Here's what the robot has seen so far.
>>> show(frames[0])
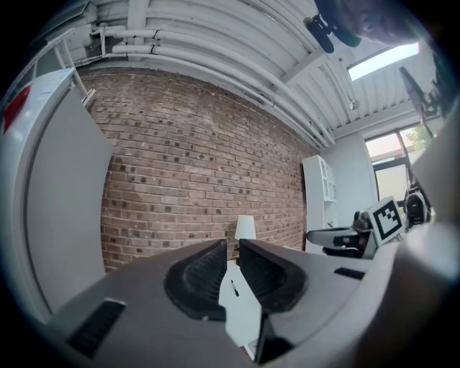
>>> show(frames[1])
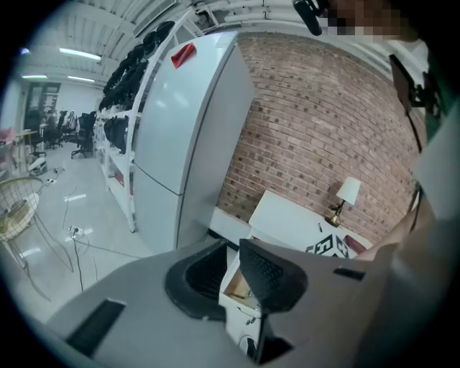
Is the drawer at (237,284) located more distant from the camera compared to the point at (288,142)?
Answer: No
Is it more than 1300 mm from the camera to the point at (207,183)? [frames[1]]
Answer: No
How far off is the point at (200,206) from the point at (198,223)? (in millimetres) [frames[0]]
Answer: 125 mm
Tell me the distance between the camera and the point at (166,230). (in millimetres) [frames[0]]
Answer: 624 mm
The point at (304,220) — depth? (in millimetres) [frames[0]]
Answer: 1394 mm
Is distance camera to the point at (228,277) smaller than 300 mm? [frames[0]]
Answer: No
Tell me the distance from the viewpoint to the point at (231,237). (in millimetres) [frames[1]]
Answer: 1090 mm
